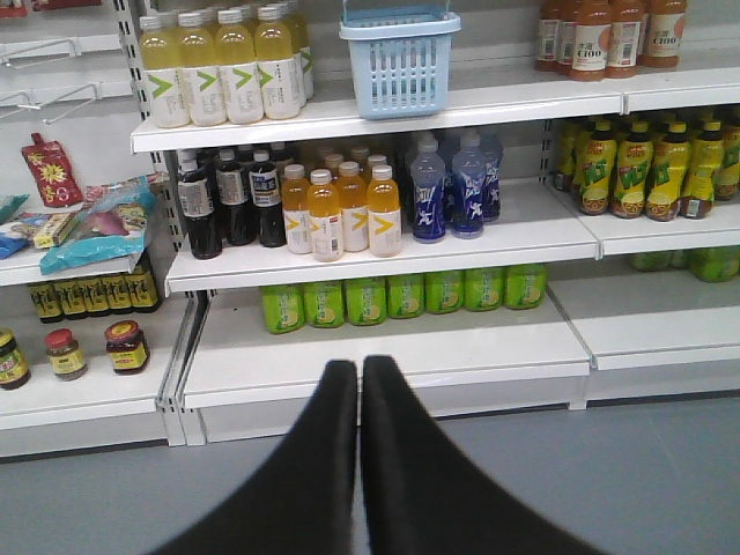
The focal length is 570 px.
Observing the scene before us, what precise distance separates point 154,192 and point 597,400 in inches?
45.20

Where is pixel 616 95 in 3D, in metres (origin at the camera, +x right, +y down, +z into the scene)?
(0.468, -0.288, 1.032)

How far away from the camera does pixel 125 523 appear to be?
113.9 cm

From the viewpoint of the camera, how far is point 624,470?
1.171m

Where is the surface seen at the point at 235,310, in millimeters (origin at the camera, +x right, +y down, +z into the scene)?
(-318, 146, 1492)

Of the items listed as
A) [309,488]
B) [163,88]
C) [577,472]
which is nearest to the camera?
[309,488]

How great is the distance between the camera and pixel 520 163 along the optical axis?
4.847 feet

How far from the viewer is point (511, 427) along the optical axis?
1294mm

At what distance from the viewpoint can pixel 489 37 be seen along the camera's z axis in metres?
1.309

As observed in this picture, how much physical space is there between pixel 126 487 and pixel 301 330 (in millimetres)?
502

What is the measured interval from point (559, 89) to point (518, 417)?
2.388 ft

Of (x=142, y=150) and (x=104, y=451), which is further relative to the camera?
(x=104, y=451)

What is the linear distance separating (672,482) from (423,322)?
1.982ft

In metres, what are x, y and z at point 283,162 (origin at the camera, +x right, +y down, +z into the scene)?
(-0.155, -0.197, 1.213)

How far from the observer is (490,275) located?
1372mm

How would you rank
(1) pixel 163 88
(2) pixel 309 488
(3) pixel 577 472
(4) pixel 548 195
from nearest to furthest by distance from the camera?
1. (2) pixel 309 488
2. (1) pixel 163 88
3. (3) pixel 577 472
4. (4) pixel 548 195

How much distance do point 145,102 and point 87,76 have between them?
134mm

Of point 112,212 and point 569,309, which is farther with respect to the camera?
point 569,309

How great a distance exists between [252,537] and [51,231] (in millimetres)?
1263

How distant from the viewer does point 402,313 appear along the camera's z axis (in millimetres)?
1418

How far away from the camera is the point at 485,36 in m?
1.308

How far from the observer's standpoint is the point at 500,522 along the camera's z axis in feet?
0.240

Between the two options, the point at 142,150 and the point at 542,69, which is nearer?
the point at 142,150
